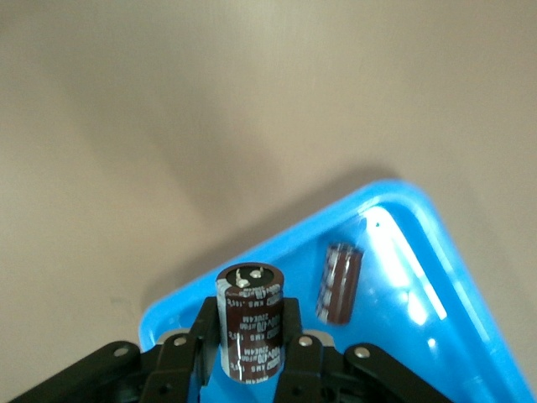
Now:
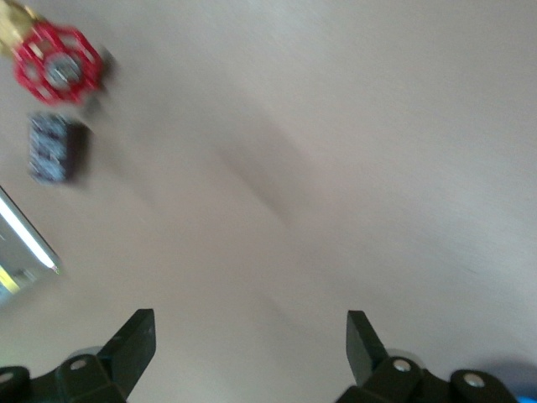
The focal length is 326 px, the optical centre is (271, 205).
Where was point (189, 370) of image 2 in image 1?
[70, 132]
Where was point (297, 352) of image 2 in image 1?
[187, 125]
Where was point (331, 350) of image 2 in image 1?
[221, 128]
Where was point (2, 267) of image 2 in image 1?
out of view
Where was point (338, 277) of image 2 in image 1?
[244, 45]
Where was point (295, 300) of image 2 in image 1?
[199, 63]
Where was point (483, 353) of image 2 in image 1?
[357, 153]
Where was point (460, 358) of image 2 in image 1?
[337, 155]
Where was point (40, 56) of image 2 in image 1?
out of view
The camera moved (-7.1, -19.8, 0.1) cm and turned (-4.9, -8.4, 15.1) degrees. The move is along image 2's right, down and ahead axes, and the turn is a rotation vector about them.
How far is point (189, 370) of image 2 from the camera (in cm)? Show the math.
In image 1: (70, 132)
Lens distortion: small
Without the rotation = (70, 132) rotated by (4.9, 8.4, -15.1) degrees = (114, 155)
Disparity in y = 155 - 370 = -215 px
Pixels from centre = 155 - 205 = -50 px
Depth = (focal length * move down - pixels from centre * move ahead) / disparity = (326 * (-19.8) - (-50) * 0.1) / (-215) = (-6454.8 - (-5)) / (-215) = -6449.8 / (-215) = 30.0 cm
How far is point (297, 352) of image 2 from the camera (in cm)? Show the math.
In image 1: (187, 125)
Lens distortion: small
Without the rotation = (187, 125) rotated by (4.9, 8.4, -15.1) degrees = (213, 116)
Disparity in y = 116 - 352 = -236 px
Pixels from centre = 116 - 205 = -89 px
Depth = (focal length * move down - pixels from centre * move ahead) / disparity = (326 * (-19.8) - (-89) * 0.1) / (-236) = (-6454.8 - (-8.9)) / (-236) = -6445.9 / (-236) = 27.3 cm
